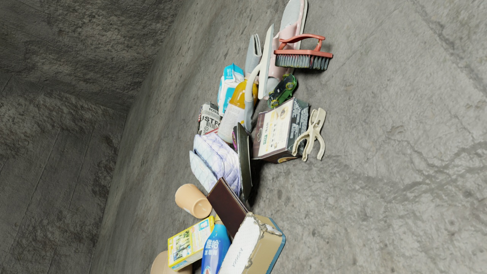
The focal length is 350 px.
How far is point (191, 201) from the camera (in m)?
0.962
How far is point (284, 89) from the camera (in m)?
0.768
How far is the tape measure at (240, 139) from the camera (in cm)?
88.0
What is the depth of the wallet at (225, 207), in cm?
76.9
